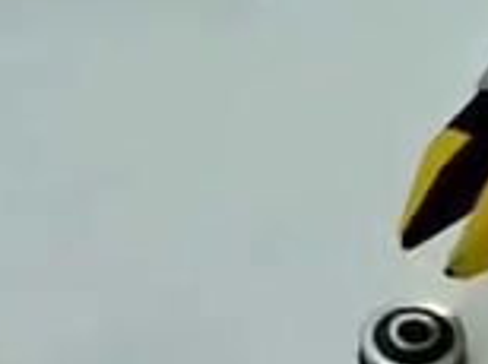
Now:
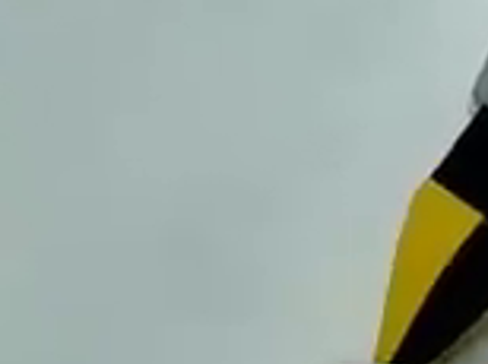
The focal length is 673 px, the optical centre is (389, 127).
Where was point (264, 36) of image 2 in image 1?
[369, 121]
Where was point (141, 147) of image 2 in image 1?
[291, 184]
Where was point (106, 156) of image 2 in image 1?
[268, 188]
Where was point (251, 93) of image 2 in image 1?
[362, 157]
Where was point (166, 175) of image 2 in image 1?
[309, 201]
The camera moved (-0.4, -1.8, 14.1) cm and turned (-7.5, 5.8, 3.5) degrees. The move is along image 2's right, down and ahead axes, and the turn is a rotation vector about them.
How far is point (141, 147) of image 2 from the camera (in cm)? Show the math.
Same point in image 1: (291, 184)
Lens distortion: too large to triangulate
Depth: about 22.2 cm
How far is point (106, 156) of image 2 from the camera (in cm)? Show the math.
Same point in image 1: (268, 188)
Lens distortion: too large to triangulate
Depth: about 21.9 cm
